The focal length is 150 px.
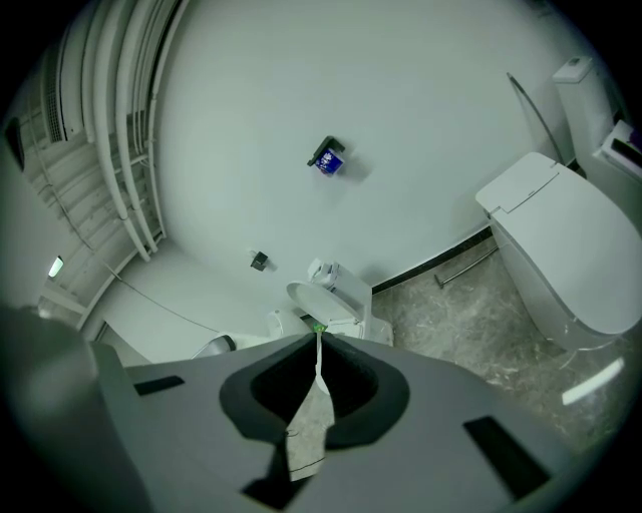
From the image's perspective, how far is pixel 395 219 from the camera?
84.3 centimetres

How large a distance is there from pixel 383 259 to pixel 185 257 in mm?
2713

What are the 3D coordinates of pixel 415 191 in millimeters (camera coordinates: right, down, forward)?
(507, -355, 698)

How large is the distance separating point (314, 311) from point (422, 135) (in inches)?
44.71

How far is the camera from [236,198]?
1021 mm

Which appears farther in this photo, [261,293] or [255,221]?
[261,293]

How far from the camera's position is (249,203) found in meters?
1.031

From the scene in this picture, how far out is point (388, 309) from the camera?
44.79 inches

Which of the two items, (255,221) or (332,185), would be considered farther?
(255,221)

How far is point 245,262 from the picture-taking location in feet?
5.229

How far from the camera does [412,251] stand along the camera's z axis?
0.964 meters

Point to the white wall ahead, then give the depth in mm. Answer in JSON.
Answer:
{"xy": [327, 159], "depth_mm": 609}

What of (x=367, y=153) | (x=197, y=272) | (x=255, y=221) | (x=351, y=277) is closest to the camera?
(x=367, y=153)

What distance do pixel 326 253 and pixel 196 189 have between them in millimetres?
1270

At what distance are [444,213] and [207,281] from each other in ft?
9.224

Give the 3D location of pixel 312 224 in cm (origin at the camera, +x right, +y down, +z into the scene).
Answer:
(-5.6, -23.0, 102.9)

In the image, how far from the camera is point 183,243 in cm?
177.2

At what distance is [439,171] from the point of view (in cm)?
58.5
